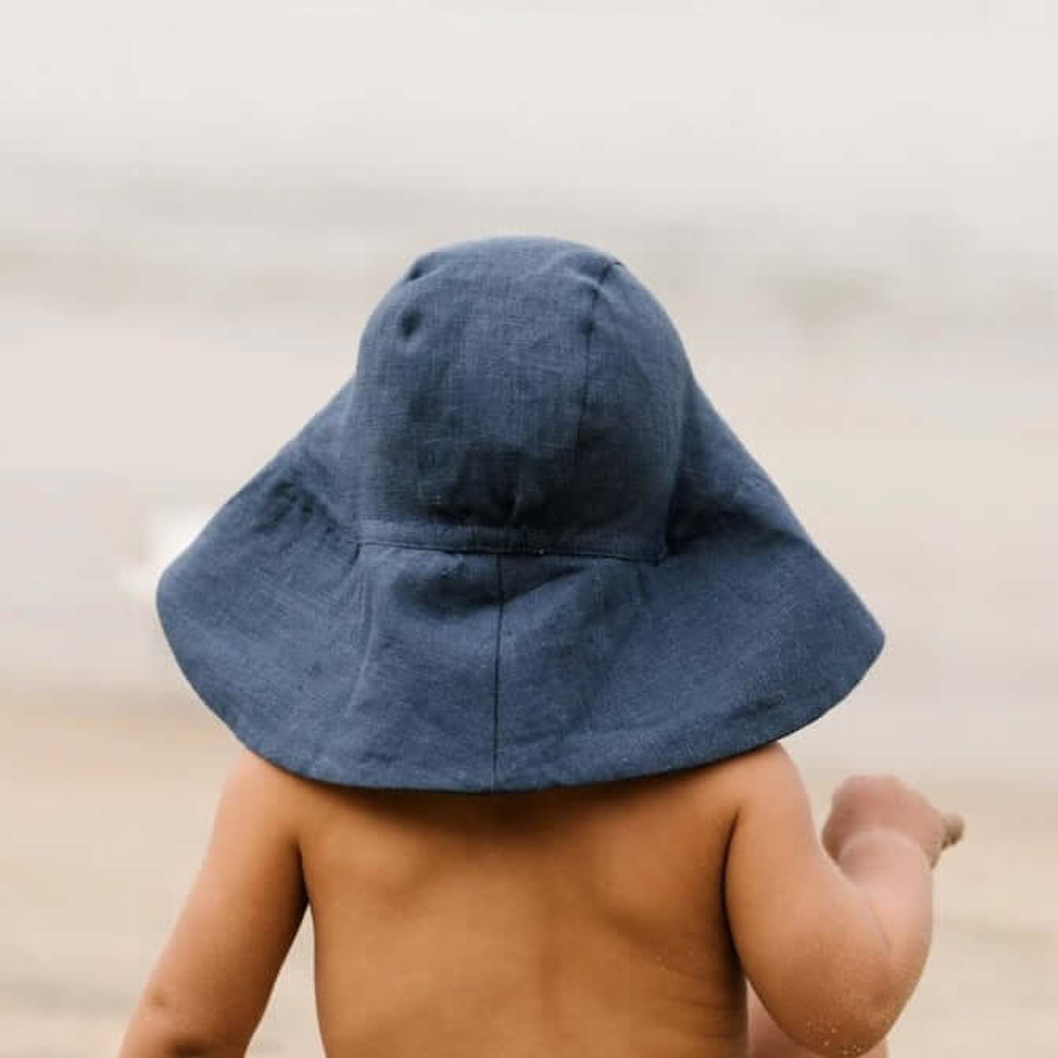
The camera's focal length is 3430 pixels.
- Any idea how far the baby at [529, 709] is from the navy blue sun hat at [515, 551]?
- 0.07 m
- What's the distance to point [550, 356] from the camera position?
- 1.56 m
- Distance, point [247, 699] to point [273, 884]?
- 0.09 m
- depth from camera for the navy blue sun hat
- 1.58 m
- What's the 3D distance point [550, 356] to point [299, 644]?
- 0.20 m
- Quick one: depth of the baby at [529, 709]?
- 1.57 m
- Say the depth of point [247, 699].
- 1.63 m
